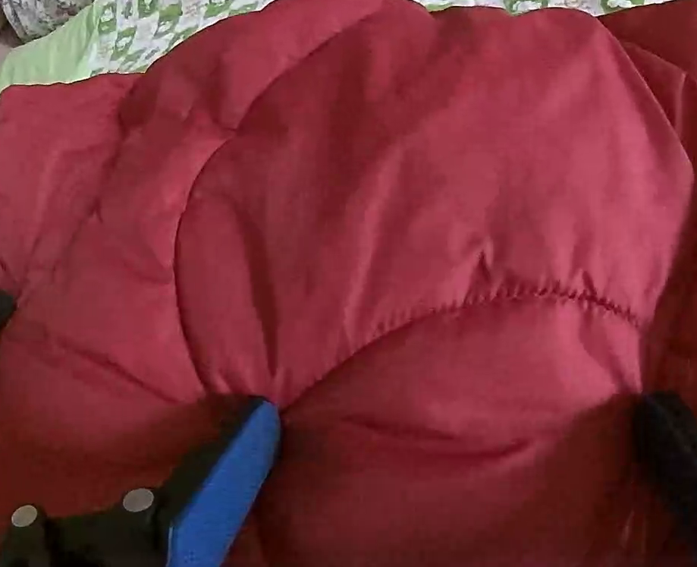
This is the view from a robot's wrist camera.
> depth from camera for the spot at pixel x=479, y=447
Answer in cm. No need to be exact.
Roughly 9 cm.
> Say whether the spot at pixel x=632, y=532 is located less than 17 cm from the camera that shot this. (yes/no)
yes
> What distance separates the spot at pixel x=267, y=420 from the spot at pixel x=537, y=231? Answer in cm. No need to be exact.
It's about 7 cm.
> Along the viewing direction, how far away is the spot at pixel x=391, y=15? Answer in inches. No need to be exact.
Roughly 6 in.
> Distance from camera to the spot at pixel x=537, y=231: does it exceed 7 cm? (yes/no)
yes
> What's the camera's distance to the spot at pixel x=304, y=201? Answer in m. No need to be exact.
Its depth is about 0.12 m.
